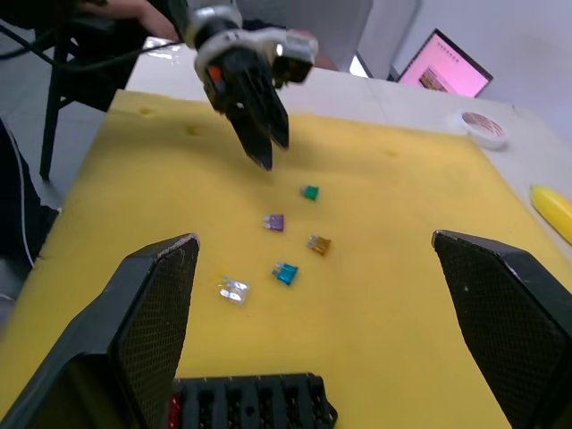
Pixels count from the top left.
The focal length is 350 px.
- the spot at x=550, y=248 distance from lens (cm): 41.4
- the spot at x=162, y=397 z distance from camera (cm): 7.2
- point-to-point distance the spot at x=550, y=248–the spot at x=162, y=397 (cm): 48.1
- the spot at x=525, y=411 distance from lens (cm): 6.6
- distance camera to the spot at x=555, y=407 (cm): 6.1
- the spot at x=135, y=311 camera distance (cm): 6.2
- depth to the spot at x=118, y=289 (cm): 6.6
- the spot at x=531, y=393 depth from viewpoint (cm): 6.5
